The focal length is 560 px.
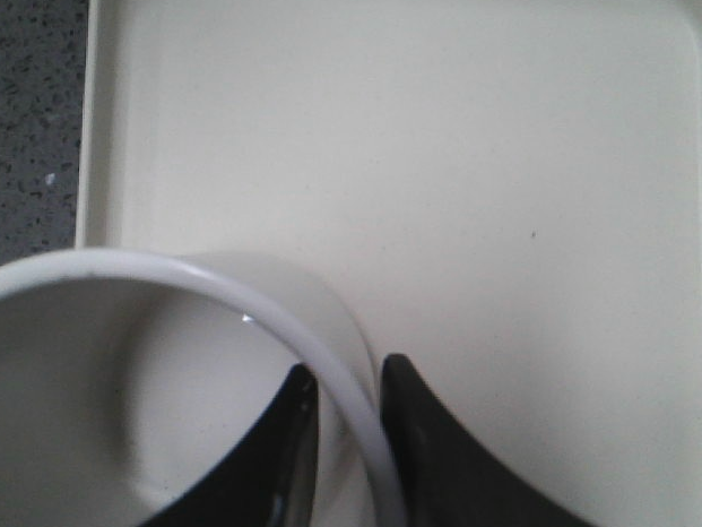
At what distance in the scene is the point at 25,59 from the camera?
178mm

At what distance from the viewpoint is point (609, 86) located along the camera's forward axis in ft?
0.649

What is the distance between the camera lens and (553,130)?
0.195 m

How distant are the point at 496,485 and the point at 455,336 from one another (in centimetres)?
11.8

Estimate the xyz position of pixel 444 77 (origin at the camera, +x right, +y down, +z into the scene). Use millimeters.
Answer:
(32, -64, 192)

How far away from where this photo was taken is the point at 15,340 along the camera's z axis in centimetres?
11.1

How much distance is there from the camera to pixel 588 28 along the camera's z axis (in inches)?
7.81

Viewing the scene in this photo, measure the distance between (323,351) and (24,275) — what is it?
0.048m

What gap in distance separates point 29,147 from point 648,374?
0.218 metres

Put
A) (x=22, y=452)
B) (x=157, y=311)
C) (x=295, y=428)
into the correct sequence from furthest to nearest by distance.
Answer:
(x=157, y=311)
(x=22, y=452)
(x=295, y=428)

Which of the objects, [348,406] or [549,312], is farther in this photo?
[549,312]

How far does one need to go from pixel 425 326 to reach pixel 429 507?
0.386 ft

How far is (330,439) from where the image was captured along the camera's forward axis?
16.7 centimetres

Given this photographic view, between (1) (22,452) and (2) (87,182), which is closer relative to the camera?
(1) (22,452)

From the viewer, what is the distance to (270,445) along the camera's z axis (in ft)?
0.270

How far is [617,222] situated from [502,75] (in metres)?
0.065

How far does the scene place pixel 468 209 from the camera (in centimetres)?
19.0

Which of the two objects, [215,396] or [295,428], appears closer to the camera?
[295,428]

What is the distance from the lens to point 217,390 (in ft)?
0.576

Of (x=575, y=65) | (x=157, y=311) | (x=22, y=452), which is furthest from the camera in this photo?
(x=575, y=65)

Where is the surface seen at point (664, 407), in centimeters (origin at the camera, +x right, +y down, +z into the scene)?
(10.7, 4.9, 19.4)

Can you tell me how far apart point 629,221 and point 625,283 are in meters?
0.022

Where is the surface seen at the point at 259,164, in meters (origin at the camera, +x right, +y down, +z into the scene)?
(-0.030, -0.033, 0.183)
